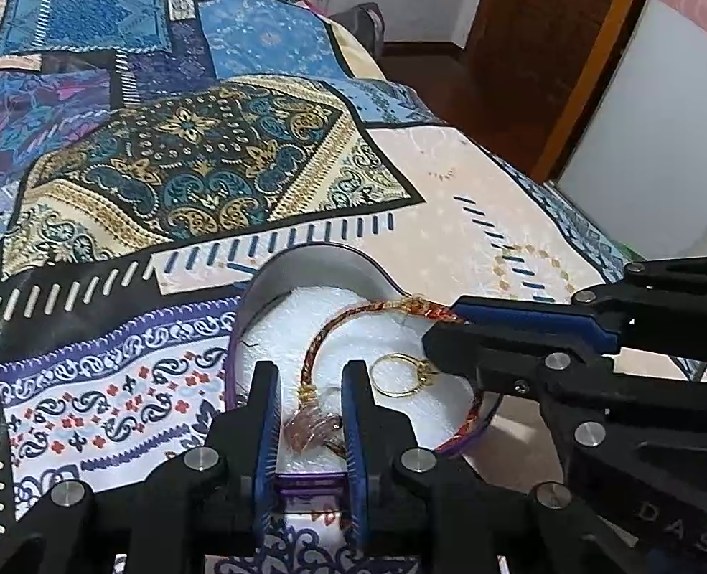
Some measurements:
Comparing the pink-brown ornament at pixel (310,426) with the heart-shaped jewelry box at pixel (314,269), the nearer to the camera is the pink-brown ornament.
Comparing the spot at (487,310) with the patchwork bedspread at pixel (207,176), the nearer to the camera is the spot at (487,310).
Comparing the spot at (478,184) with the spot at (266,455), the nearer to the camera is the spot at (266,455).
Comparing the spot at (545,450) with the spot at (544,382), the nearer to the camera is the spot at (544,382).
